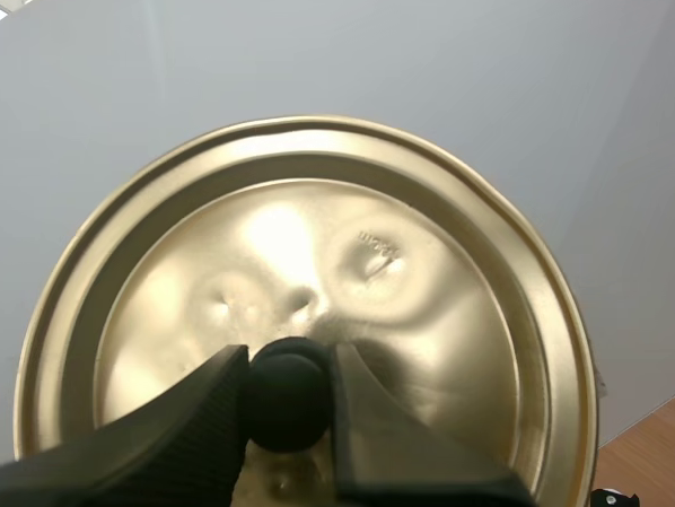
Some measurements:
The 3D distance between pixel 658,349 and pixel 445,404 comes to 0.606 meters.
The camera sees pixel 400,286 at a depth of 0.139 meters.
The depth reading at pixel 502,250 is 0.131 meters.
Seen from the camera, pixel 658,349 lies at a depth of 0.584 meters.
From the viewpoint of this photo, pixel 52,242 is 0.400 meters away.
